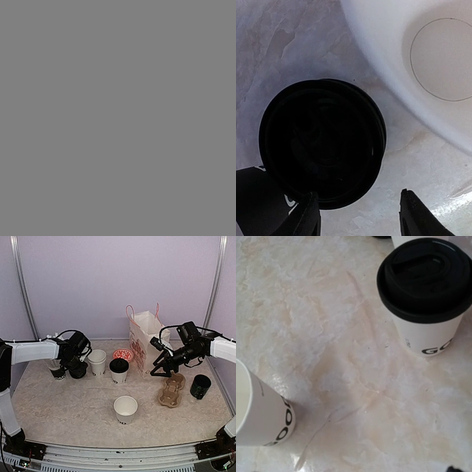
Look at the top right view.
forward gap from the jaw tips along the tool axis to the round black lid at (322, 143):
5.3 cm
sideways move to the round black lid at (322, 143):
Left 2.7 cm
